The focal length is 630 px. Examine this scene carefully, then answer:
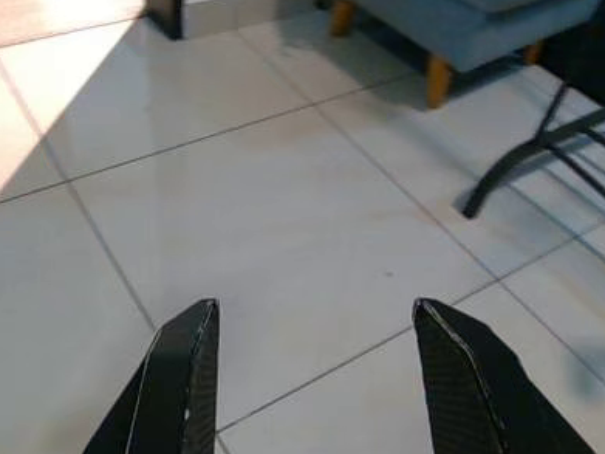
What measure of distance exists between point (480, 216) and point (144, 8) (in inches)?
35.48

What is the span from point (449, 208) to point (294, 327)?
0.384 meters

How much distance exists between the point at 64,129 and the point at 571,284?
0.933 meters

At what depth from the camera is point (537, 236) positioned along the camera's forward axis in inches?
43.75

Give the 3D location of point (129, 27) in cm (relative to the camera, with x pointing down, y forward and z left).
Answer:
(-45.4, 140.5, 39.6)

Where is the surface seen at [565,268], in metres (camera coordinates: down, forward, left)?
(0.070, 1.066, -0.435)

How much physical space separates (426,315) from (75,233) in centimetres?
96.8

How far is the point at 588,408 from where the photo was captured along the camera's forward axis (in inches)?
35.48

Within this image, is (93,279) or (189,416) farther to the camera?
(93,279)

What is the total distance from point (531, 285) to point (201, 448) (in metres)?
1.025

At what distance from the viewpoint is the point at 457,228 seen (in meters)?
1.098

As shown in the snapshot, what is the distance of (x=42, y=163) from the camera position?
1084 millimetres

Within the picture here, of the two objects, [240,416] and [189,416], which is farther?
[240,416]

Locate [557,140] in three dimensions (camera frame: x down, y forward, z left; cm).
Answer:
(-14.8, 110.0, -43.4)

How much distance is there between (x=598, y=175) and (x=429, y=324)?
49.84 inches

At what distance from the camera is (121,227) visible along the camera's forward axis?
1010mm

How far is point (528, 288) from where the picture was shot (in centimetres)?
102.8

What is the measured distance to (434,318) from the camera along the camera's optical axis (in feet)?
0.320

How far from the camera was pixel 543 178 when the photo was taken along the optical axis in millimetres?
1215

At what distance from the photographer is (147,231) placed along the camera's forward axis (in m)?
1.010
